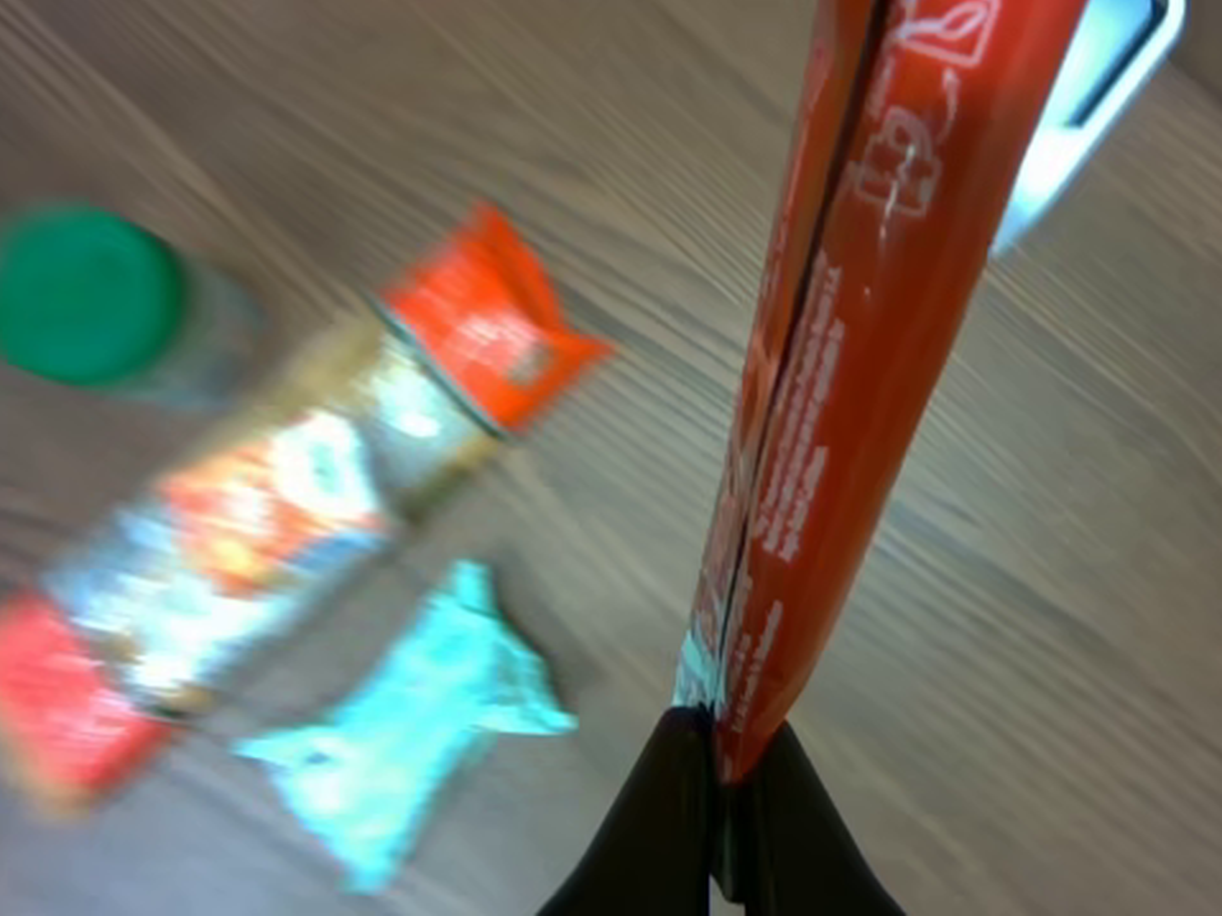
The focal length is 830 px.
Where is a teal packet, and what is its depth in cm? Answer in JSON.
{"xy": [455, 690], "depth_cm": 34.0}
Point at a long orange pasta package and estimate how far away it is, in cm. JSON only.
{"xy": [932, 70], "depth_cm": 5.2}
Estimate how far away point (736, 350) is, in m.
0.39
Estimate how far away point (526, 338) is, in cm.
35.5
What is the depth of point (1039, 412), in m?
0.40
